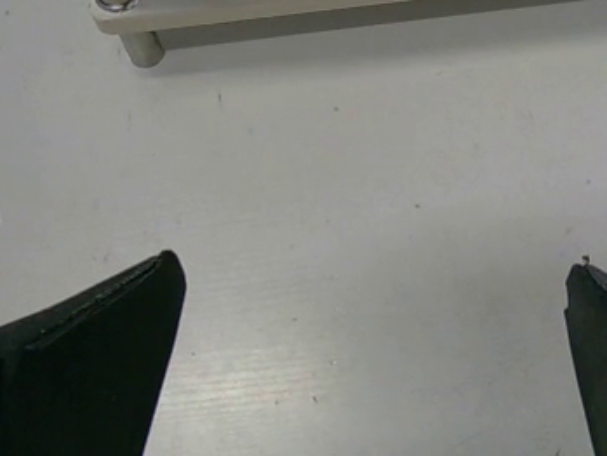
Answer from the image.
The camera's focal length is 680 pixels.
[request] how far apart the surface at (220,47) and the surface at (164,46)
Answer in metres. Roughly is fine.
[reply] Roughly 0.04 meters.
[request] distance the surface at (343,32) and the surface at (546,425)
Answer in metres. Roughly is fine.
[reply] Roughly 0.31 meters.
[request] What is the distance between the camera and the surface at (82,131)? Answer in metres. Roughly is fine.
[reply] Roughly 0.49 meters.
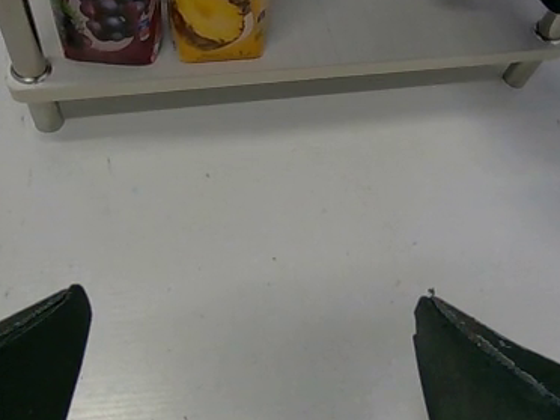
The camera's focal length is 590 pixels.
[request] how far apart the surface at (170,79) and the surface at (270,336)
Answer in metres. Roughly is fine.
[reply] Roughly 0.22 meters.
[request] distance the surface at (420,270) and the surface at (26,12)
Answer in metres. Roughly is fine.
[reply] Roughly 0.35 meters.
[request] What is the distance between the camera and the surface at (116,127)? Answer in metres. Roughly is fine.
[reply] Roughly 0.51 meters.
